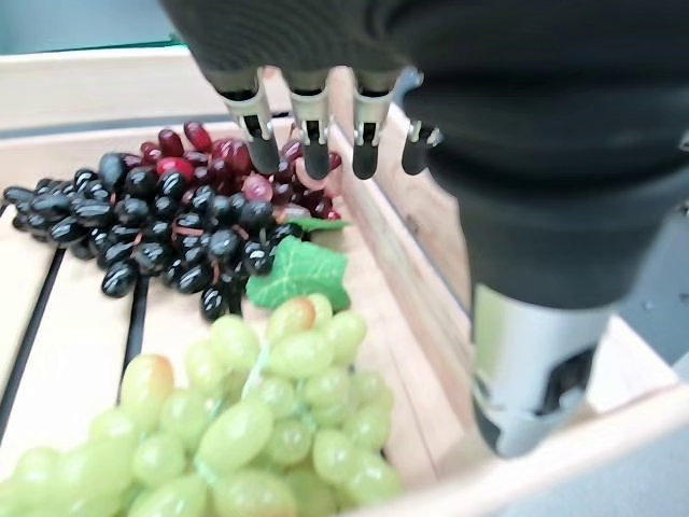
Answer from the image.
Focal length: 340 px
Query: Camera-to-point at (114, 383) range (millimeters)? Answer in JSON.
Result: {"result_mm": 213}
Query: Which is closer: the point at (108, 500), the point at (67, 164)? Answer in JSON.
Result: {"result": "point at (108, 500)"}
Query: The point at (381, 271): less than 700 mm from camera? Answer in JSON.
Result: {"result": true}
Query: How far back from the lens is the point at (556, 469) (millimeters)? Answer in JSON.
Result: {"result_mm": 98}
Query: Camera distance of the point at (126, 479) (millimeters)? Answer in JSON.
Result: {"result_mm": 124}
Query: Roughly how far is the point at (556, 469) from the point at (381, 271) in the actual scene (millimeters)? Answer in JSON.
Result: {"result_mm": 209}
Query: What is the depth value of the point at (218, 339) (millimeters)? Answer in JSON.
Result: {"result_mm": 159}
